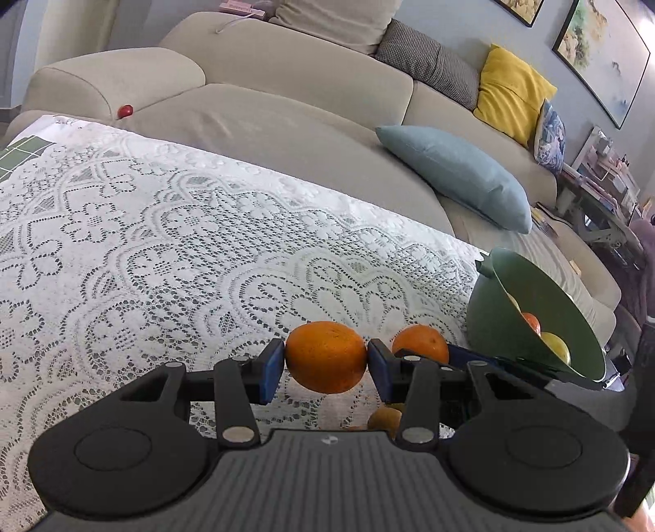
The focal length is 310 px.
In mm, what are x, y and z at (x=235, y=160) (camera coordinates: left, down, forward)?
(136, -165, 409)

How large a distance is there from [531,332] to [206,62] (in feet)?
3.974

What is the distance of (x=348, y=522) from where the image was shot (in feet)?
0.124

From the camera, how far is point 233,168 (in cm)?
38.7

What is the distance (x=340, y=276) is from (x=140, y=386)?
9.26 inches

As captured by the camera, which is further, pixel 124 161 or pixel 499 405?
pixel 124 161

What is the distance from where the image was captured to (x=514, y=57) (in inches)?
37.57

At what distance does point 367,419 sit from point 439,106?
1.241 m

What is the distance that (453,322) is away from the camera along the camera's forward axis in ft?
1.034

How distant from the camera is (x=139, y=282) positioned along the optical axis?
0.644 ft

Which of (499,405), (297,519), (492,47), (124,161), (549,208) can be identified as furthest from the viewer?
(549,208)

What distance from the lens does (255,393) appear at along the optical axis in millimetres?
97

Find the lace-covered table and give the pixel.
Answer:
(163, 229)

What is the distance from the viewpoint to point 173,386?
0.254ft

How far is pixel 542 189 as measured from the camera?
1260mm

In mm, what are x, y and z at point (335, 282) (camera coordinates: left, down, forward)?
(-7, 9, 290)

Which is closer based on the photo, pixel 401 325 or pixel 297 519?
pixel 297 519

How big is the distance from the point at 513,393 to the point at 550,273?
849mm
